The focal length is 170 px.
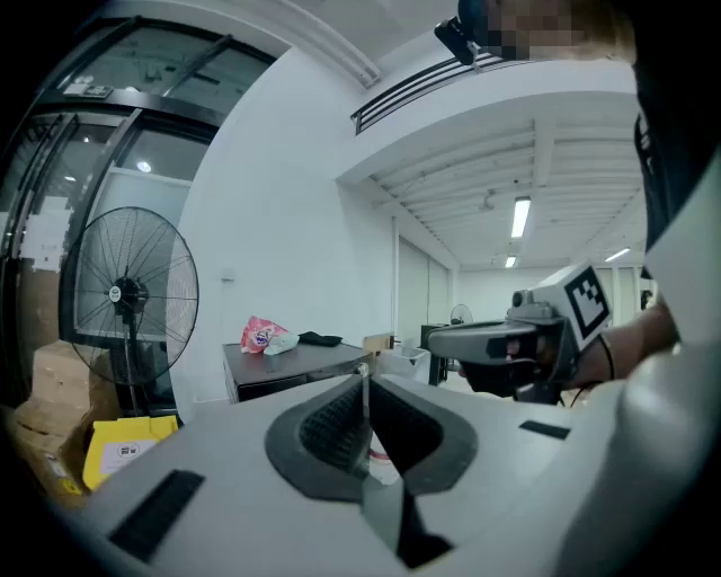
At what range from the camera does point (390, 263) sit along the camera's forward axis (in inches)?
99.20

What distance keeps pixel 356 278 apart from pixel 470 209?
2246 mm

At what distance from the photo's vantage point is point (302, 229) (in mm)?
1429

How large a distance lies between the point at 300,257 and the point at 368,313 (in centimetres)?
108.9

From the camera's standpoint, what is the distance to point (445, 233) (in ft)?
11.19

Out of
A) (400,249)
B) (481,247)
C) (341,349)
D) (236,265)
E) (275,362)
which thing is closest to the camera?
(275,362)

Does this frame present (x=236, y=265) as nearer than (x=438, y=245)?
Yes

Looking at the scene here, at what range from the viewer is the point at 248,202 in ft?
3.51

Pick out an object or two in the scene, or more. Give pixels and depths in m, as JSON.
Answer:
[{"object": "machine", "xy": [286, 366], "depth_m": 0.561}]

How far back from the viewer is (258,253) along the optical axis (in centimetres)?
114.3

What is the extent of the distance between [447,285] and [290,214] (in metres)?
4.92

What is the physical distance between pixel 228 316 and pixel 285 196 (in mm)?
1070

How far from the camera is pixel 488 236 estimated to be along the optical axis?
314.8 cm

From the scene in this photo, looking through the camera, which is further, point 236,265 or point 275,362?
point 236,265

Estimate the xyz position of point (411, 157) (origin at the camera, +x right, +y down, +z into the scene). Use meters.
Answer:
(0.549, -1.490, 1.604)

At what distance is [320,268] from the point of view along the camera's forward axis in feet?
5.14

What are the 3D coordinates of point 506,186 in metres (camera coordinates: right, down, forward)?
(1.919, -1.371, 1.667)

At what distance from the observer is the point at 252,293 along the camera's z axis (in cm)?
110.8
